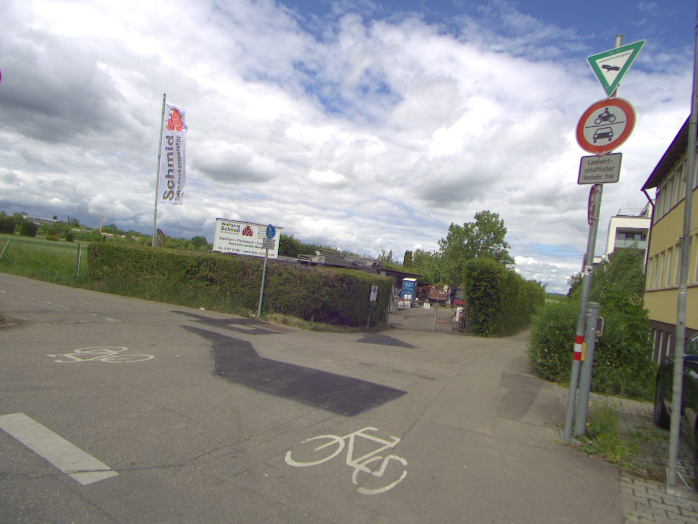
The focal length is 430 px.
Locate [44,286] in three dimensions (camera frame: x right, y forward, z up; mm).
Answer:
(-11747, 16394, -919)

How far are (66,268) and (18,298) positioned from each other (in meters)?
11.7

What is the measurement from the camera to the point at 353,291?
1504cm

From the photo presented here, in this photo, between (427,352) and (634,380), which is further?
(427,352)

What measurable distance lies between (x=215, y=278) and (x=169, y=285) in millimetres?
2103

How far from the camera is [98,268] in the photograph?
17.2 m

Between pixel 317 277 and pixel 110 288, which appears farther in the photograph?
pixel 110 288

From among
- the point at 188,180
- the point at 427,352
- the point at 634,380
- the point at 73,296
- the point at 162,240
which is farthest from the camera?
the point at 162,240

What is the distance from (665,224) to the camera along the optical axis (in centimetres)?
2026

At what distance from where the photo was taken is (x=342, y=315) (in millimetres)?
14859

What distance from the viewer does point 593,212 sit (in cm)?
469

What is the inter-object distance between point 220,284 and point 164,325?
4538mm

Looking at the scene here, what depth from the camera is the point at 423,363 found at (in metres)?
9.24

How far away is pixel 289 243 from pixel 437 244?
32.6 m

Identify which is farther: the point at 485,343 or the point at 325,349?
the point at 485,343

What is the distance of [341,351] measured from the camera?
931cm

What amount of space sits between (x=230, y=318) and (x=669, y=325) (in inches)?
663

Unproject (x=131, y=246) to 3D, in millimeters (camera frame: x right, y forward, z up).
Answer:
(-8826, 17380, 581)

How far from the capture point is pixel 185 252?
16737 millimetres

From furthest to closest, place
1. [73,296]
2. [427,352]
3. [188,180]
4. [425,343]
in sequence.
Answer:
[188,180] > [73,296] > [425,343] > [427,352]

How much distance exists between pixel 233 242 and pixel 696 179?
15.9 meters

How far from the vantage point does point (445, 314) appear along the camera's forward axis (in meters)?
37.0

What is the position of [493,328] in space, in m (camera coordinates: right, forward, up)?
(6.90, 20.61, -3.07)
